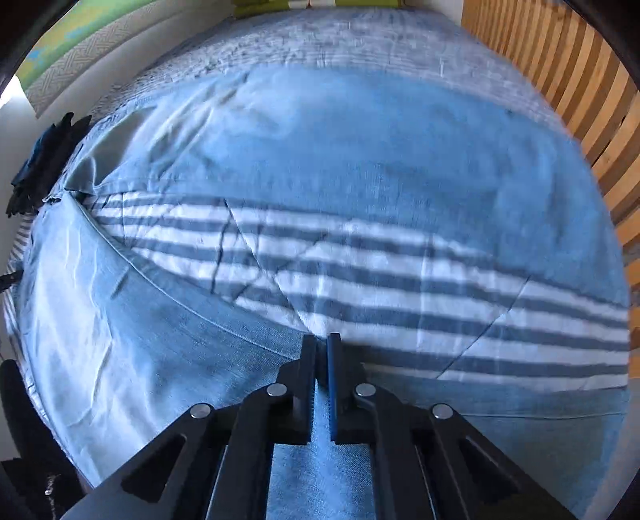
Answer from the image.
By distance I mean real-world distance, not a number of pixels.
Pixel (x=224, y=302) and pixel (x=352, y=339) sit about 8.1 centimetres from each other.
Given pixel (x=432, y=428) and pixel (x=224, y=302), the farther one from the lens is pixel (x=224, y=302).
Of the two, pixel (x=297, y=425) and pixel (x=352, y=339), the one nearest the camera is pixel (x=297, y=425).
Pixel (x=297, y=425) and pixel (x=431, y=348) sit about 8.2 centimetres from each other.
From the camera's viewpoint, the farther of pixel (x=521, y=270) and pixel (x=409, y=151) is pixel (x=409, y=151).
